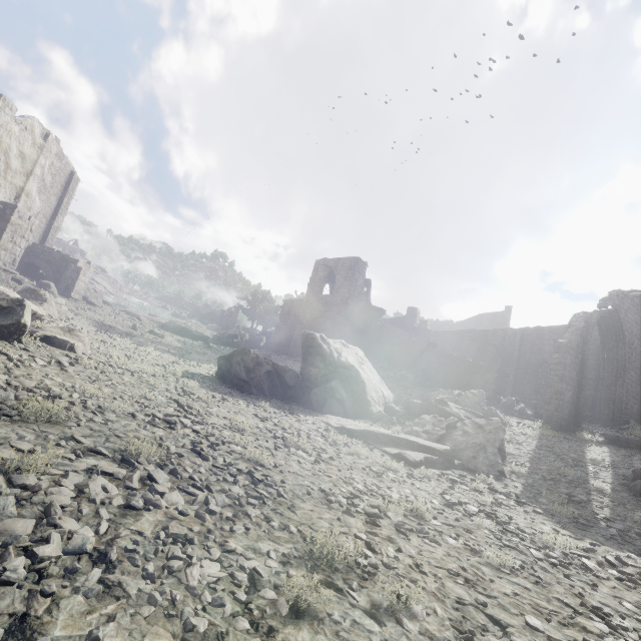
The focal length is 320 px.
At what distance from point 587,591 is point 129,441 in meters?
5.35

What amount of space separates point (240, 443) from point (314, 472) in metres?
1.34

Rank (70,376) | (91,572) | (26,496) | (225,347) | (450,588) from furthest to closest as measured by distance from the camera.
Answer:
1. (225,347)
2. (70,376)
3. (450,588)
4. (26,496)
5. (91,572)

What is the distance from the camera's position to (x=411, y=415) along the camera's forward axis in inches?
594

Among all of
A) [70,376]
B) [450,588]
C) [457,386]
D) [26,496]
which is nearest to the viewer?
[26,496]

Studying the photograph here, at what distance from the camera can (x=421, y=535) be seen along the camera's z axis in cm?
385

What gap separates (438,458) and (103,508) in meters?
8.14

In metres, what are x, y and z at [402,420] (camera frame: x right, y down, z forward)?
(3.57, 4.36, 14.02)

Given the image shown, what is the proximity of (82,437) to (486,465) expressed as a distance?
9315 mm

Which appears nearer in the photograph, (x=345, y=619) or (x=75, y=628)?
(x=75, y=628)

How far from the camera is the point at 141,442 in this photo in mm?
3672

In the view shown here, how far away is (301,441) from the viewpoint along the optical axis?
684 cm

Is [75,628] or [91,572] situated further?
[91,572]

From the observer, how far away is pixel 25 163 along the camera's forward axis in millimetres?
20094

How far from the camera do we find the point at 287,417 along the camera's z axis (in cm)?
1032

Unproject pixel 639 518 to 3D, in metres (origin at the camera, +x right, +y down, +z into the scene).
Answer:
(6.46, 4.01, 6.49)

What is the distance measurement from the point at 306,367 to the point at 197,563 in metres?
12.2

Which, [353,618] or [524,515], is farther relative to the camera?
[524,515]

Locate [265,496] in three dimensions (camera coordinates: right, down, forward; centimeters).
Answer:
(-62, 198, 361)

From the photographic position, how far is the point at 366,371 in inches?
620

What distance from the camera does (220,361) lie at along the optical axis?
1406cm

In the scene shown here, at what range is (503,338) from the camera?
2912 cm

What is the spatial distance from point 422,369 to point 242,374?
14826mm
